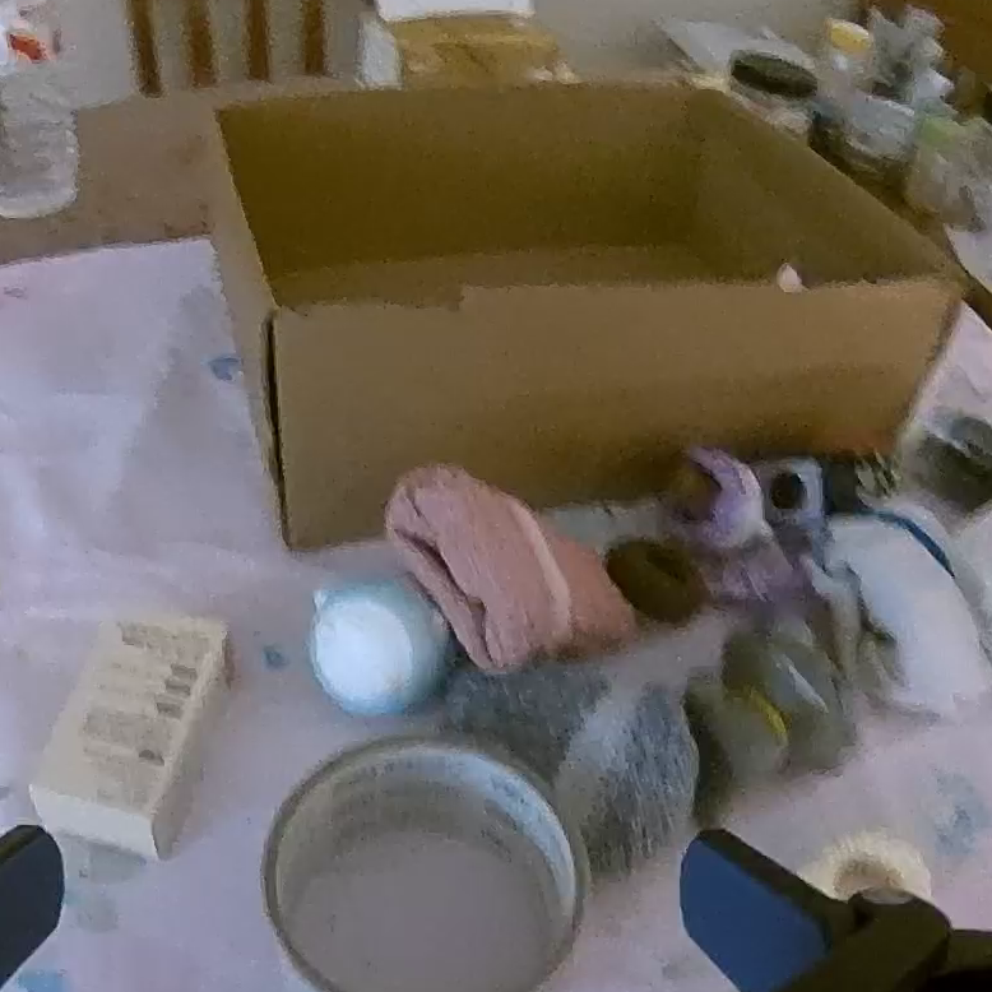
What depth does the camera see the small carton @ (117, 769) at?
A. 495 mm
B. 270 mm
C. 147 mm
B
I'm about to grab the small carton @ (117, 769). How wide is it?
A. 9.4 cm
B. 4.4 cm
B
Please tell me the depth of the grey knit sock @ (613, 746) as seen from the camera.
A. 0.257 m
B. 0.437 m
A
